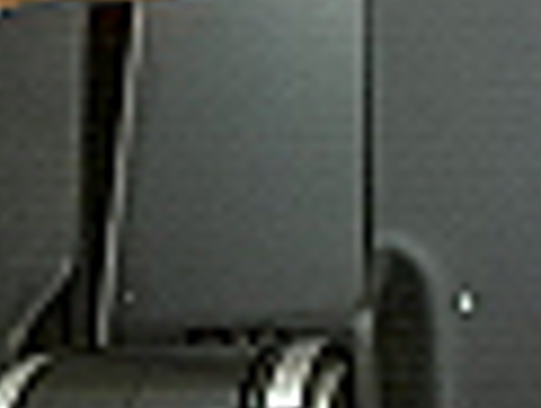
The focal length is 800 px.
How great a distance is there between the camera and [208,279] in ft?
1.610

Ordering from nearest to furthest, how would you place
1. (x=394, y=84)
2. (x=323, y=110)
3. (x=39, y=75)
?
1. (x=394, y=84)
2. (x=323, y=110)
3. (x=39, y=75)

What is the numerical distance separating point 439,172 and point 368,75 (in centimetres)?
7.2

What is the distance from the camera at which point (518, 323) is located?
38.3 cm

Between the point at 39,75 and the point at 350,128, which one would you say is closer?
the point at 350,128

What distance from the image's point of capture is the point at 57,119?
529 mm

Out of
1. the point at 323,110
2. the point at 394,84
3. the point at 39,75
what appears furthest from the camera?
the point at 39,75

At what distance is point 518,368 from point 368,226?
0.110 m

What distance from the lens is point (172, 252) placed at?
0.507 metres

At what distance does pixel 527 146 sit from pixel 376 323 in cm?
12.0

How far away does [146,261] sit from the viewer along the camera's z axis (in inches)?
20.21

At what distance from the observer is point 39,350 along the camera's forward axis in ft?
1.620

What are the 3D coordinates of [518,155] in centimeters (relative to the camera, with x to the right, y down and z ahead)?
(12.8, -2.5, 40.4)

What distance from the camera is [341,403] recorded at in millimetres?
357

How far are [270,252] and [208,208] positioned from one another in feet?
0.177

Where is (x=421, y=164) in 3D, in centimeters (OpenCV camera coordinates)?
(8.0, -2.1, 42.2)

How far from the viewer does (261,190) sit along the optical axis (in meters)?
0.494

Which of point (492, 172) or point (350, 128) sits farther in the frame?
point (350, 128)

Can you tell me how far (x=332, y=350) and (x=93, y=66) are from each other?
26.8 cm

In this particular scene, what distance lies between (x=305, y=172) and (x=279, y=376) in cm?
16.9

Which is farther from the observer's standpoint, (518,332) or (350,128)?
(350,128)

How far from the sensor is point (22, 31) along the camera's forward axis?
560 millimetres

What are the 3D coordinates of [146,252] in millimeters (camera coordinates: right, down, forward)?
(-76, 31, 515)
